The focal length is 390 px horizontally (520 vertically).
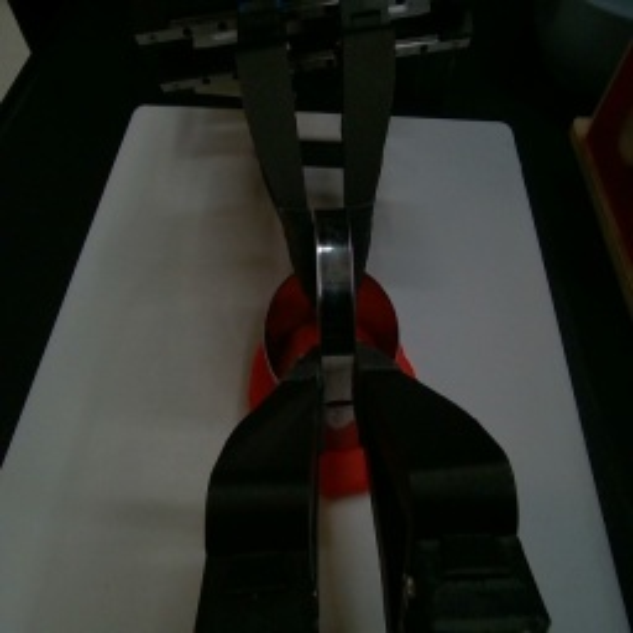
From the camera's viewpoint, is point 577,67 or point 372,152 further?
point 577,67

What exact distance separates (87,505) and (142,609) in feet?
0.14

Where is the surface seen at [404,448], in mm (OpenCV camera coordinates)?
(18, 20, 78)

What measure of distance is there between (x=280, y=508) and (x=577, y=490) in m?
0.16

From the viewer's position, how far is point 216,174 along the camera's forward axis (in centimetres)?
25.6

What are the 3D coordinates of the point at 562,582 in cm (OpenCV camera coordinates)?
(9.7, 7.8, 15.0)

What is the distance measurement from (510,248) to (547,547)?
0.12m

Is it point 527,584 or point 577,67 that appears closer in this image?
point 527,584

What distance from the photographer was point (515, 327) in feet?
0.67

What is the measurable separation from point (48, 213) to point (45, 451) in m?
0.12

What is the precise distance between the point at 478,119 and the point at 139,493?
0.28 m

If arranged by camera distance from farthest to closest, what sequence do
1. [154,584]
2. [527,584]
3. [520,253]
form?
[520,253] → [154,584] → [527,584]

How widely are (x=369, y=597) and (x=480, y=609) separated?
99 mm

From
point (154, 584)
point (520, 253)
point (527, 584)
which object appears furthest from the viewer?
point (520, 253)

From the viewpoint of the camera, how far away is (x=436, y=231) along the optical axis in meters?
0.23

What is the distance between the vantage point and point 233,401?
0.18 m

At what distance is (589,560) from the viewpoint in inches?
6.04

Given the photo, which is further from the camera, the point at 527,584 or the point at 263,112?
the point at 263,112

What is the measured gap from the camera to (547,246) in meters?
0.23

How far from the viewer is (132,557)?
0.512ft

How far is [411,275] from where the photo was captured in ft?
0.72

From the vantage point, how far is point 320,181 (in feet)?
0.82

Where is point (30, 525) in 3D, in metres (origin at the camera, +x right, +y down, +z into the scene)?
(-0.120, 0.066, 0.163)
